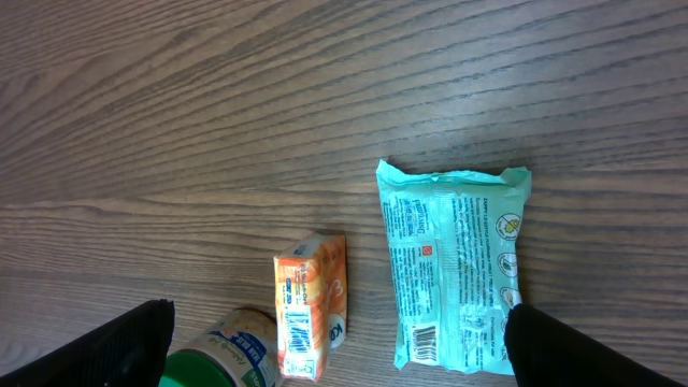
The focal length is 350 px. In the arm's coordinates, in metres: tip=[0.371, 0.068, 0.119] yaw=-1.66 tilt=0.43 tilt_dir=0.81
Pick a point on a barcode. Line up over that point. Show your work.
Barcode: pixel (424, 334)
Going straight down, the gripper lands at: (405, 227)
Error right in the image ≈ 0.013 m
Error up in the image ≈ -0.063 m
Image right, in the arm's axes = (cos(yaw), sin(yaw)) = (cos(-1.66), sin(-1.66)) = (-0.089, -0.996)
Image up, in the arm's axes = (-sin(yaw), cos(yaw)) = (0.996, -0.089)
Move = error right * image right + error up * image up = 0.013 * (-0.089, -0.996) + (-0.063) * (0.996, -0.089) = (-0.064, -0.007) m
Target = tip + move = (0.371, 0.068) + (-0.064, -0.007) = (0.307, 0.061) m
Distance to move = sqrt((-0.064)^2 + (-0.007)^2) = 0.064 m
Already lined up (within 0.02 m)? 0.064 >= 0.02, so no
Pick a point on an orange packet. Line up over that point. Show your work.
Orange packet: pixel (312, 262)
Going straight down, the gripper lands at: (405, 227)
Error right in the image ≈ -0.046 m
Error up in the image ≈ -0.018 m
Image right, in the arm's axes = (cos(yaw), sin(yaw)) = (cos(-1.66), sin(-1.66)) = (-0.089, -0.996)
Image up, in the arm's axes = (-sin(yaw), cos(yaw)) = (0.996, -0.089)
Move = error right * image right + error up * image up = -0.046 * (-0.089, -0.996) + (-0.018) * (0.996, -0.089) = (-0.014, 0.047) m
Target = tip + move = (0.371, 0.068) + (-0.014, 0.047) = (0.357, 0.115) m
Distance to move = sqrt((-0.014)^2 + 0.047^2) = 0.049 m
Already lined up (within 0.02 m)? 0.049 >= 0.02, so no
